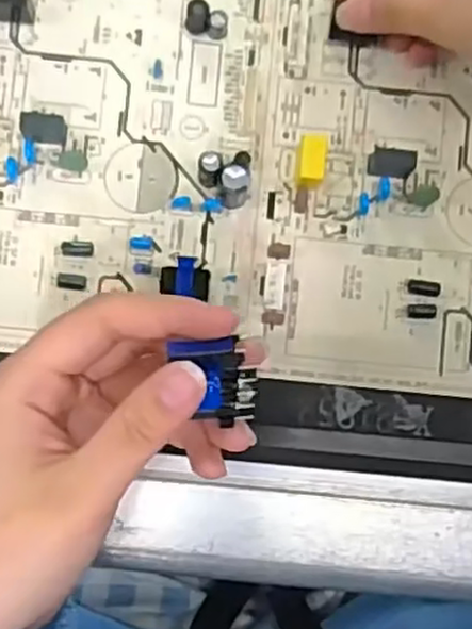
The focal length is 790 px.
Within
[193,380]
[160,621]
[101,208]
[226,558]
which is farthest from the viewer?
[160,621]

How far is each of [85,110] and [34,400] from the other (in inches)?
6.12

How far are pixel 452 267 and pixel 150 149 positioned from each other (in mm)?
137

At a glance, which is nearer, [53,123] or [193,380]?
[193,380]

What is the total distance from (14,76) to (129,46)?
0.166 feet

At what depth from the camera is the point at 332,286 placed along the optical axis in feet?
1.110

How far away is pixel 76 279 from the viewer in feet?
1.071

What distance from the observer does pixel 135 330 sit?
9.47 inches

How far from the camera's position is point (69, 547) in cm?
22.9

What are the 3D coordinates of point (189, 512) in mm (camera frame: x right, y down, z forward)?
(-19, 80, 310)

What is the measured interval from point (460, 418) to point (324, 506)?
0.229ft

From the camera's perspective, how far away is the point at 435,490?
0.326 m

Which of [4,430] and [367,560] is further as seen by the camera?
[367,560]

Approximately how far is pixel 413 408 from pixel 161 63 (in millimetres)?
181

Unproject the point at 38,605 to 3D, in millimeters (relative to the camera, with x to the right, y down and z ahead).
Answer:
(-61, 89, 231)

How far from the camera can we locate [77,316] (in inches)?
9.53

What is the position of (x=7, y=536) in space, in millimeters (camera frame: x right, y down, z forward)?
(-67, 65, 223)

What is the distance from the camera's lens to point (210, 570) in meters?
0.305

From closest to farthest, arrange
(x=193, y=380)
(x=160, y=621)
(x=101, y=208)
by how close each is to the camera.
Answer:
1. (x=193, y=380)
2. (x=101, y=208)
3. (x=160, y=621)

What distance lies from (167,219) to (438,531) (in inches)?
6.68

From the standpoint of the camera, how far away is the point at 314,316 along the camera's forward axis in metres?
0.336

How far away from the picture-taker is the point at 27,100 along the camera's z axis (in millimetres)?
343

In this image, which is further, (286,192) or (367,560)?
(286,192)
